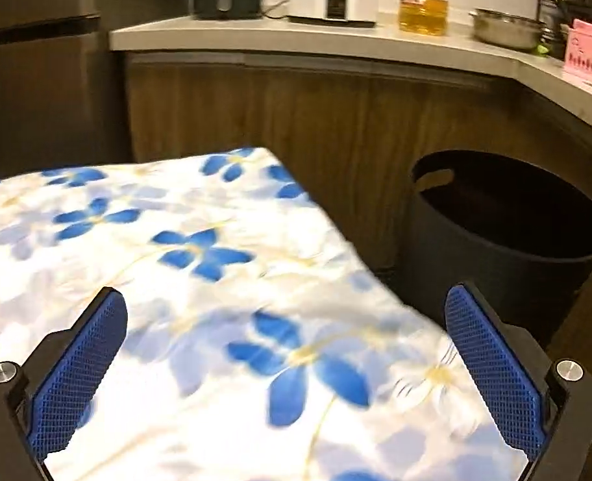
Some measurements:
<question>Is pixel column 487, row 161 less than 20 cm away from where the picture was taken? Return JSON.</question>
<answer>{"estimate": false}</answer>
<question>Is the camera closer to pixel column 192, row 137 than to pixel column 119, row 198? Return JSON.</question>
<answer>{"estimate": false}</answer>
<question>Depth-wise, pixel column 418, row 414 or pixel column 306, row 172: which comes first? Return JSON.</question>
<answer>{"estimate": "pixel column 418, row 414"}</answer>
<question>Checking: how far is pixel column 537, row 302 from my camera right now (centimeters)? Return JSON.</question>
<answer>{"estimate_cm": 28.3}</answer>
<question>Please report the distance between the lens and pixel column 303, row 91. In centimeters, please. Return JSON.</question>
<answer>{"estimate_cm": 85.4}</answer>
